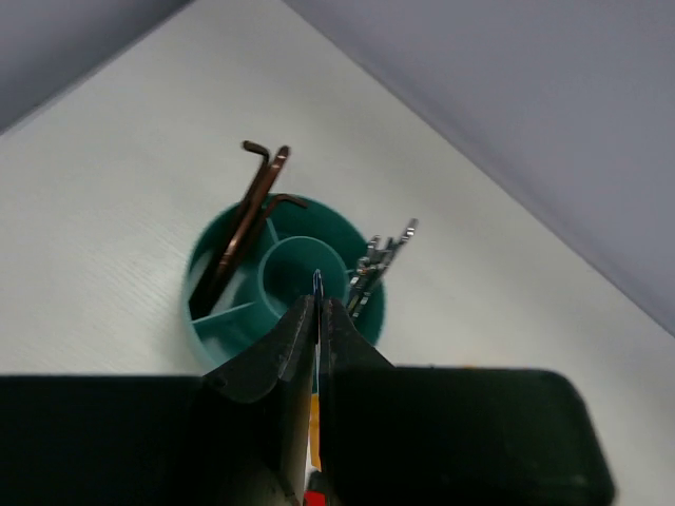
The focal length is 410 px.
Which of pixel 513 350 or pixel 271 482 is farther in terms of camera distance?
pixel 513 350

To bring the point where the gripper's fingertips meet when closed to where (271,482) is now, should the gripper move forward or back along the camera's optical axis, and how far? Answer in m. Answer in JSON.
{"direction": "back", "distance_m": 0.073}

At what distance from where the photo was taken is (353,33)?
0.505 metres

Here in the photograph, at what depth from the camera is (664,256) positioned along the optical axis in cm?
53.8

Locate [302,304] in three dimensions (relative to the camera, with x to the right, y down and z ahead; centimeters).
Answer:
(-1.0, 1.4, 13.0)

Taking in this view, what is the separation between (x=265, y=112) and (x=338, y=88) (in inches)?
4.09

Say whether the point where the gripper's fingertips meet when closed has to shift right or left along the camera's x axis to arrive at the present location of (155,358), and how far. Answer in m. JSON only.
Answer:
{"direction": "left", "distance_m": 0.136}

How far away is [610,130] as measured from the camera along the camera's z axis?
0.446 meters

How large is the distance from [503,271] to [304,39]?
37.1 cm

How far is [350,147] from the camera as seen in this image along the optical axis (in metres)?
0.469

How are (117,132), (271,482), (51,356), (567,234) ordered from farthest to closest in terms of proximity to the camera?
(567,234), (117,132), (51,356), (271,482)

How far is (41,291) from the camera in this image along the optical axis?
30.9 cm

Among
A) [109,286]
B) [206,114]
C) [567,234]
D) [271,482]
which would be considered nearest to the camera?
[271,482]

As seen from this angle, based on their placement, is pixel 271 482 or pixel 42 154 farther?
pixel 42 154

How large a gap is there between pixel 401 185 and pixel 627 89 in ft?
0.795

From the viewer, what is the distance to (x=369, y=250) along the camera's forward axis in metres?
0.305

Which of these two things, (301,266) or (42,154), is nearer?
(301,266)

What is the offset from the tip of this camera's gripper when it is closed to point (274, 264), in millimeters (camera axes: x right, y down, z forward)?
(-37, -14, 148)

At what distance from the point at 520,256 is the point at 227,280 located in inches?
15.21

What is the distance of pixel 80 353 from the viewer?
307mm

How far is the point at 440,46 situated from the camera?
0.466 m

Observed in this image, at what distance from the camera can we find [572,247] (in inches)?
22.85

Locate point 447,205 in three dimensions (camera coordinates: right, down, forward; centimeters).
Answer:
(13.9, -6.6, 50.2)

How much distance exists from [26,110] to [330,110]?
0.295 metres

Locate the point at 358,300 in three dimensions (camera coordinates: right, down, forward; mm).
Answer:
(18, 31, 309)

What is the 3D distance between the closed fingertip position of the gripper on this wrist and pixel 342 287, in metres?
0.135

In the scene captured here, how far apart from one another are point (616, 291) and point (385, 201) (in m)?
0.377
